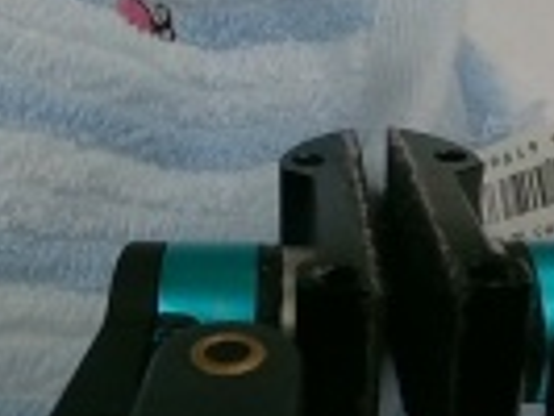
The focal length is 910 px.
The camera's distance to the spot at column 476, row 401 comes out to 0.08 metres.
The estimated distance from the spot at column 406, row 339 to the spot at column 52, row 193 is 0.06 metres.
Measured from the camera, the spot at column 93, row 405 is 0.07 metres away.
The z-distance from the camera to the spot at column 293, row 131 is 0.15 metres.
